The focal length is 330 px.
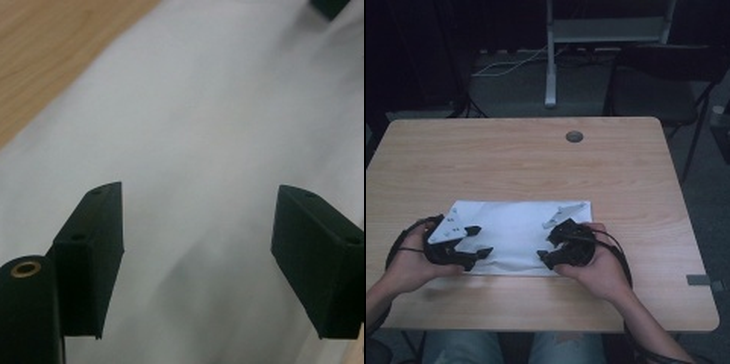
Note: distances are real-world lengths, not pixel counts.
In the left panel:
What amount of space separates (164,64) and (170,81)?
0.014 m

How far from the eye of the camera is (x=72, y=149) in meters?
0.176

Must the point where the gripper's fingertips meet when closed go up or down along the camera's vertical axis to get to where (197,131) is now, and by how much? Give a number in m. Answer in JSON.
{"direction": "up", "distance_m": 0.034}

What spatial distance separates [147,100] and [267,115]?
68mm

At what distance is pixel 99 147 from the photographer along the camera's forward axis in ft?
0.572

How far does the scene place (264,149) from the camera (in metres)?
0.163

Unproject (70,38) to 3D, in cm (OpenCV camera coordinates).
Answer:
(-8.4, -10.8, 24.3)

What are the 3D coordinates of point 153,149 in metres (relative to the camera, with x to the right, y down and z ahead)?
(-0.015, -0.017, 0.170)

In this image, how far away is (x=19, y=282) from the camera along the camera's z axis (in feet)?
0.198

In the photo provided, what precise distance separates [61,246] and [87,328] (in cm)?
2.1

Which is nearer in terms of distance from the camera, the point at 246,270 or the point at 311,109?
the point at 246,270

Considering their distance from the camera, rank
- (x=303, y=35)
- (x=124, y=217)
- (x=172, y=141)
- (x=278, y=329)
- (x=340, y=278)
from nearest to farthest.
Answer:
(x=340, y=278), (x=278, y=329), (x=124, y=217), (x=172, y=141), (x=303, y=35)

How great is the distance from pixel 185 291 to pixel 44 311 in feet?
0.269

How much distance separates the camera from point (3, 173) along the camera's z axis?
17.2 centimetres

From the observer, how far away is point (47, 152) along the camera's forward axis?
6.96 inches

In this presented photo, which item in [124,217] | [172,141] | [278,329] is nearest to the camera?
[278,329]

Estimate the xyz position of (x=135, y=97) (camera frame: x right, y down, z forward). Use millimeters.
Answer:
(-27, -49, 192)

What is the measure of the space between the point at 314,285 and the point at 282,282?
2.00 inches

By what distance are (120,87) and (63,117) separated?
0.039 m

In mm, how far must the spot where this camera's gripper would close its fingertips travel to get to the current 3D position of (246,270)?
39

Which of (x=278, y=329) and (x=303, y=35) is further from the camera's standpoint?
(x=303, y=35)

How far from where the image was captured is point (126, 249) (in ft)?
0.463

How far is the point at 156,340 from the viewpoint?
4.72 inches

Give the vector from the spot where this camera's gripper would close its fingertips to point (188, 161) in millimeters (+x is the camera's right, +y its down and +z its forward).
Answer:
(-1, -18, 50)

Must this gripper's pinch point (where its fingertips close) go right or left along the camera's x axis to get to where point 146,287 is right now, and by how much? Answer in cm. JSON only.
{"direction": "left", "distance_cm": 1.9}

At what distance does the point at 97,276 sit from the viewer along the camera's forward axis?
7.4 cm
